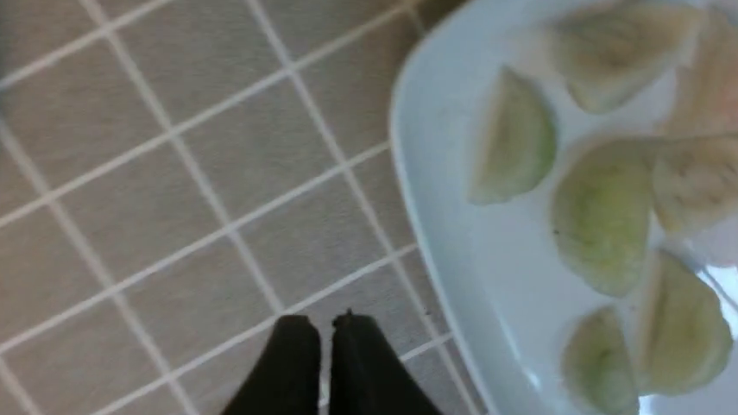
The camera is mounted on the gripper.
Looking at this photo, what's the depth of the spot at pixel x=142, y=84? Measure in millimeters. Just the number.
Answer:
254
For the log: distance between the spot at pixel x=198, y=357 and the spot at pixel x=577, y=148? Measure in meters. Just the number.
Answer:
0.16
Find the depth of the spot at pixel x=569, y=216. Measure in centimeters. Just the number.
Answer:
29
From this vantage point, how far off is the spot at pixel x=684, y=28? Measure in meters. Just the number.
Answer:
0.27
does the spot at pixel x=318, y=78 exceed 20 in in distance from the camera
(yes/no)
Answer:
No
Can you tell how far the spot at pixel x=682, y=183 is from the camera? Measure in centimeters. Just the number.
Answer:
28
